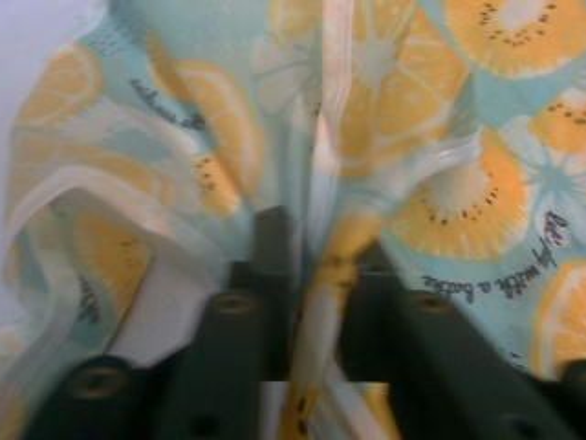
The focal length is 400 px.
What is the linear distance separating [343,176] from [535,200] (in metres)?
0.063

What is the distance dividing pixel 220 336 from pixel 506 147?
0.105 metres

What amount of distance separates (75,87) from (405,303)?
0.099 m

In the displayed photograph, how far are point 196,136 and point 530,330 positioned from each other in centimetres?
10.0

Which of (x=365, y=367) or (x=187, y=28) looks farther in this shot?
(x=187, y=28)

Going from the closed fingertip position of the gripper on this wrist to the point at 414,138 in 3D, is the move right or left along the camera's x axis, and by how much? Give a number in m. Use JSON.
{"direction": "right", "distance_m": 0.027}

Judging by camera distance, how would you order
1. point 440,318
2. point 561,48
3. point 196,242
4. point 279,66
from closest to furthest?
point 440,318, point 196,242, point 279,66, point 561,48

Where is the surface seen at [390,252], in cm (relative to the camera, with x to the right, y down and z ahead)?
(2.2, 0.7, 9.3)

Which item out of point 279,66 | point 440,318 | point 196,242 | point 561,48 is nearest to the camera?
point 440,318

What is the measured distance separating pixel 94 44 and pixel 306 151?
72mm

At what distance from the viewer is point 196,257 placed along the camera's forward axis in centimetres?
8.9

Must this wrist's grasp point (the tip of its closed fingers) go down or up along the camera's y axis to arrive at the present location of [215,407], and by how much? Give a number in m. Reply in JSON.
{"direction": "down", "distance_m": 0.017}

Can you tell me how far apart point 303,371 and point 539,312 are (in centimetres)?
7.0

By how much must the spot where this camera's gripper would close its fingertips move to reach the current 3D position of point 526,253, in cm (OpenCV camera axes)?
(6.2, 0.3, 0.1)

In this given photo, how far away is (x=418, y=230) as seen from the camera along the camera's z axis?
94mm

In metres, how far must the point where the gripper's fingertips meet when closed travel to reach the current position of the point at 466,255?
0.046

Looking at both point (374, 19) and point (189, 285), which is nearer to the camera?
point (189, 285)

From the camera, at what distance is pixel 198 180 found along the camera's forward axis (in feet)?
0.311

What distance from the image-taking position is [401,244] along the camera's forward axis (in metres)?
0.093

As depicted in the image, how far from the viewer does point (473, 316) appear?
0.109 metres

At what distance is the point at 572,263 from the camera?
114 mm

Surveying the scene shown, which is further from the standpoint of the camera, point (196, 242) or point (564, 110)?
point (564, 110)

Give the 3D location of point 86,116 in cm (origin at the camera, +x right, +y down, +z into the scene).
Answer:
(-5.4, -2.7, 10.0)

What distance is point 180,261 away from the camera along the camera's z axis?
91 mm

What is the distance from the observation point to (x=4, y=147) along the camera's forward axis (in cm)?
11.8

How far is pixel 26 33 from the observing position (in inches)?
5.23

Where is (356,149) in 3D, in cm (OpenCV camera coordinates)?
(1.5, -1.7, 9.8)
